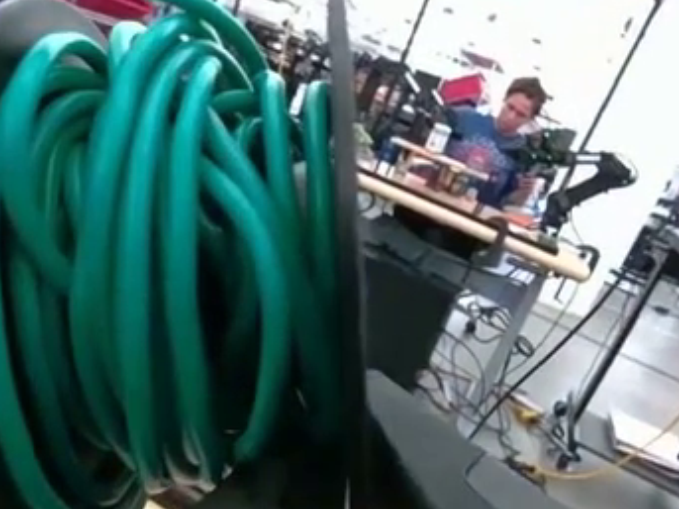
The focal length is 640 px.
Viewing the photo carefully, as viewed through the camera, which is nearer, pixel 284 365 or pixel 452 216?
pixel 284 365

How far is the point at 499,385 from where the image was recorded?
2.67 m

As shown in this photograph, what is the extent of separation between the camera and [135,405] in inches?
3.30

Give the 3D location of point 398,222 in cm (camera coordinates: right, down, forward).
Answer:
(22.9, -12.3, 259.4)

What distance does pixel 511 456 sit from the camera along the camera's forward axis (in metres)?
2.41

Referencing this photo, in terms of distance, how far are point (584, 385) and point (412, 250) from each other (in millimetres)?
1050

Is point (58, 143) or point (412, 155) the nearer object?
point (58, 143)

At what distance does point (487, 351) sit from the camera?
277.3 cm

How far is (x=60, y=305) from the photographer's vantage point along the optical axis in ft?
0.29

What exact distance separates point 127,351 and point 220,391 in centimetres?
1.5

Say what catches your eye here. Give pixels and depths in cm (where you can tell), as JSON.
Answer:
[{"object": "person", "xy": [507, 115]}, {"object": "teal coil", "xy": [149, 262], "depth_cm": 8.3}]

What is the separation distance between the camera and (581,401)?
2.70m

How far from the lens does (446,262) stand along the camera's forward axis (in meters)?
2.47

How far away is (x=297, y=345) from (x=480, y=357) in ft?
9.12

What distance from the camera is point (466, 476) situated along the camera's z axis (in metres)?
0.07

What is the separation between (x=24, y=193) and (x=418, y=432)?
0.06 metres

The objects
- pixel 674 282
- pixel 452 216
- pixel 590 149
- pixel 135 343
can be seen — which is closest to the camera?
pixel 135 343

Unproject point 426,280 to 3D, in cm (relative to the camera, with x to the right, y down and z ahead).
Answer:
(31.5, 9.8, 240.8)
